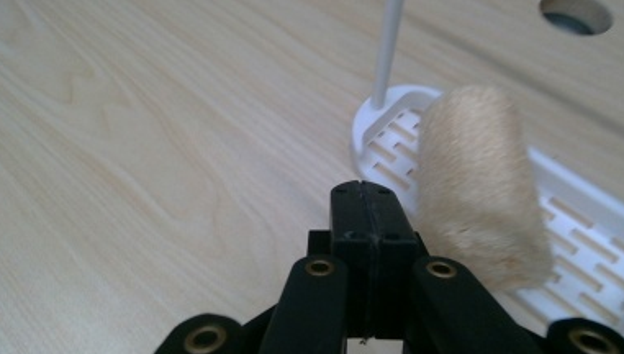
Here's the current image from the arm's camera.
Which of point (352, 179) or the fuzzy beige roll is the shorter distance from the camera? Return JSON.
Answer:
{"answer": "fuzzy beige roll"}
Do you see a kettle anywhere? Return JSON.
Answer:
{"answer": false}
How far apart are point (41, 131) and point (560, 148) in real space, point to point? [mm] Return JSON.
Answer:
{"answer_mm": 299}
